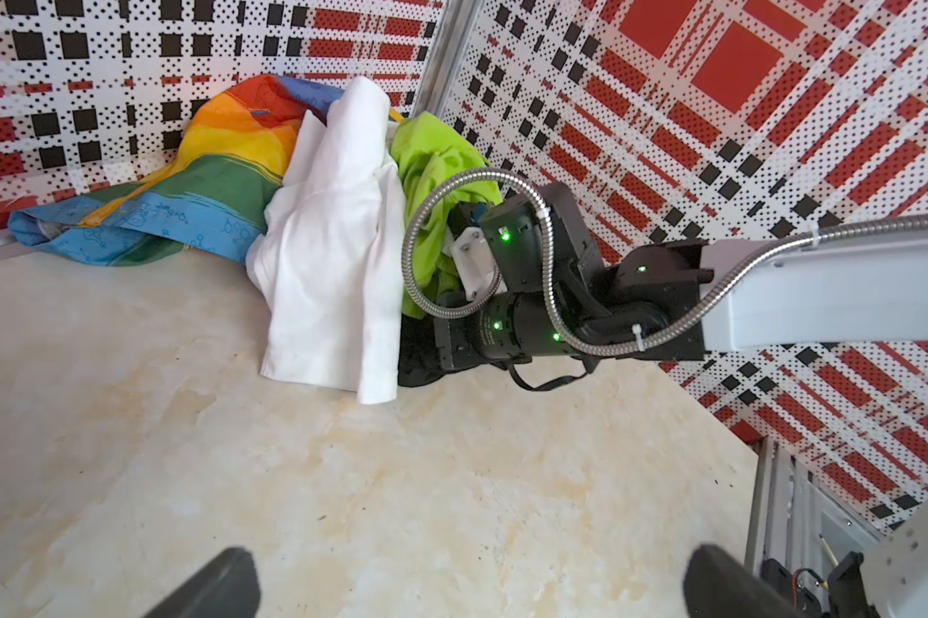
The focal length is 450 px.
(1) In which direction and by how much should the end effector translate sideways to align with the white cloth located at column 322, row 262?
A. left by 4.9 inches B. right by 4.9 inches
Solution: A. left by 4.9 inches
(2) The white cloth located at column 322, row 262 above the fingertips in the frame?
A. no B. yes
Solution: B. yes
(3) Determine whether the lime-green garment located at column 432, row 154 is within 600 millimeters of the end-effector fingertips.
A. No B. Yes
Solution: B. Yes
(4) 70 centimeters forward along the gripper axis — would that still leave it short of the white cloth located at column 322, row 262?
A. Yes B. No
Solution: B. No
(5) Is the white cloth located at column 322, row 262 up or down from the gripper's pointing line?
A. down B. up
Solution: A. down
